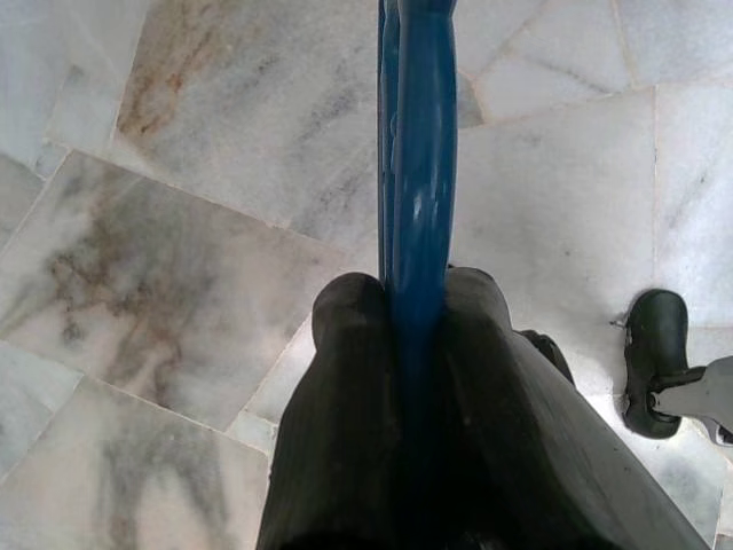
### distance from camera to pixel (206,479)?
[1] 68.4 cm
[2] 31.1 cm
1

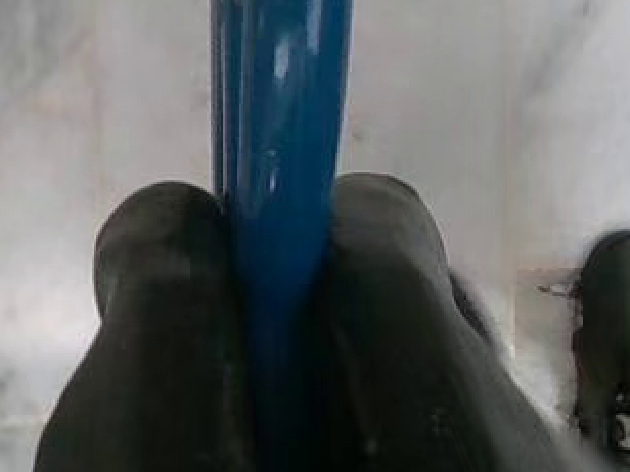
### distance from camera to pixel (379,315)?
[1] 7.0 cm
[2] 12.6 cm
1

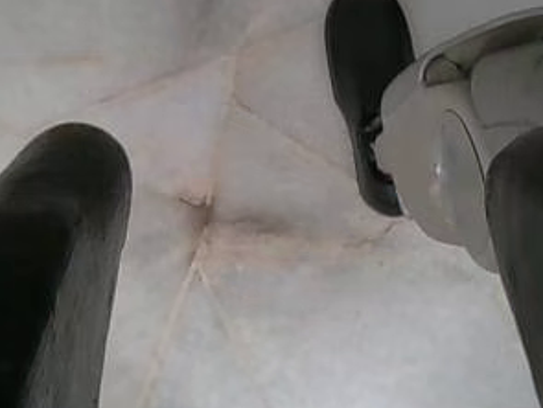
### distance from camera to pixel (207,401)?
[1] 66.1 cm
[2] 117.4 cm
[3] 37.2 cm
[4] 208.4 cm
1

